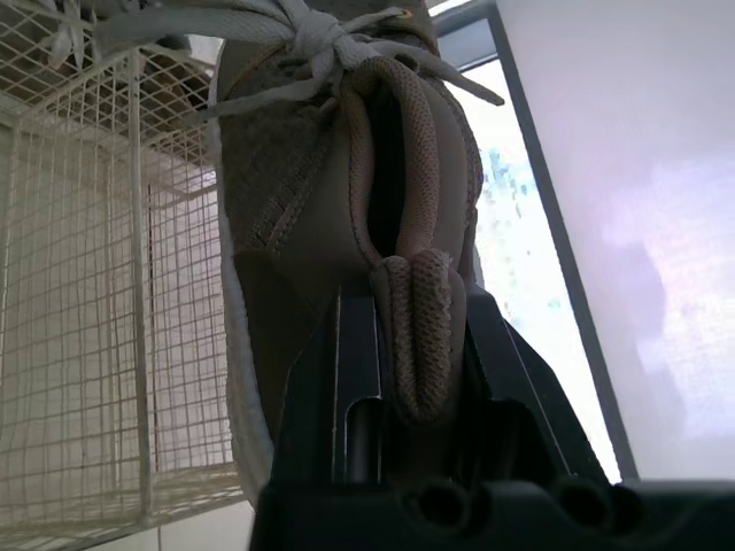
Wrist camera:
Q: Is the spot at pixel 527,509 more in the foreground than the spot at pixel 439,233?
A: Yes
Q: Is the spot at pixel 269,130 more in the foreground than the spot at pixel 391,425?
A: No
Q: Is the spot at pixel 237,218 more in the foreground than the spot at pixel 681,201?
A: Yes
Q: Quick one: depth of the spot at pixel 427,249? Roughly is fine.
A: 0.07 m
